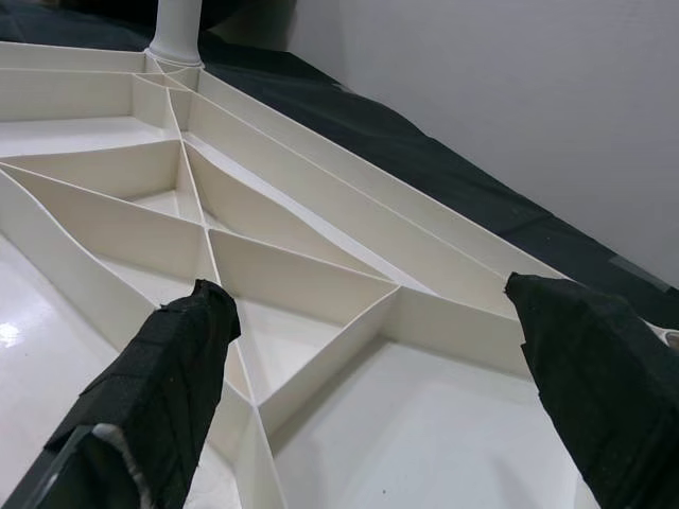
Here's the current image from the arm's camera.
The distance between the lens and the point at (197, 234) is 8.3 in.
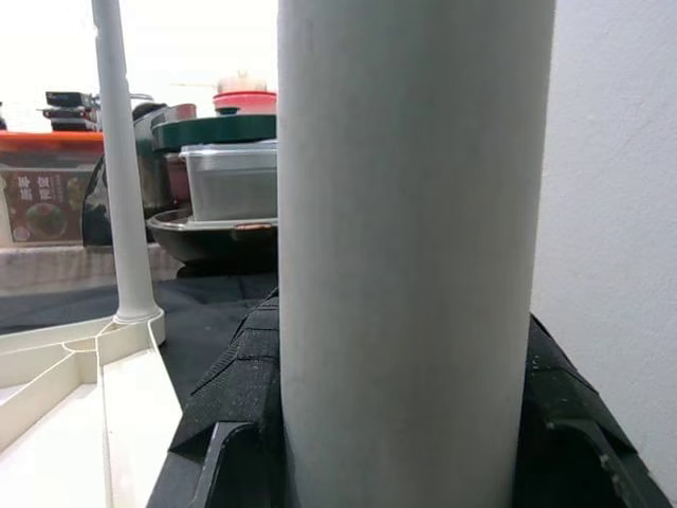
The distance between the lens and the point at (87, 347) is 17.3 in.
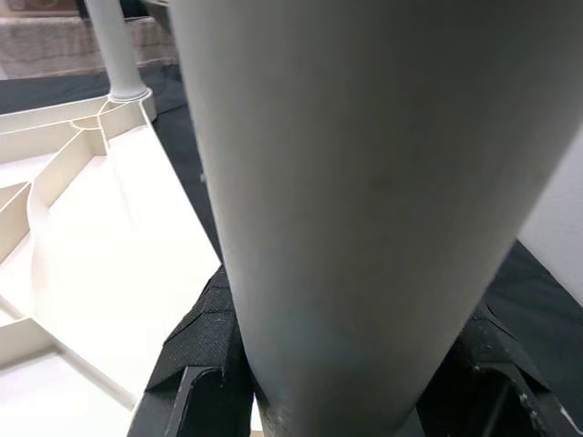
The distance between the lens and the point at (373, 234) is 1.7 in.
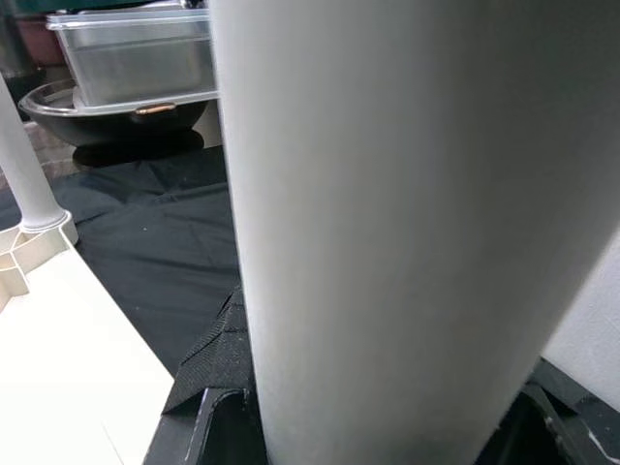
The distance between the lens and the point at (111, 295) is 14.7 in.
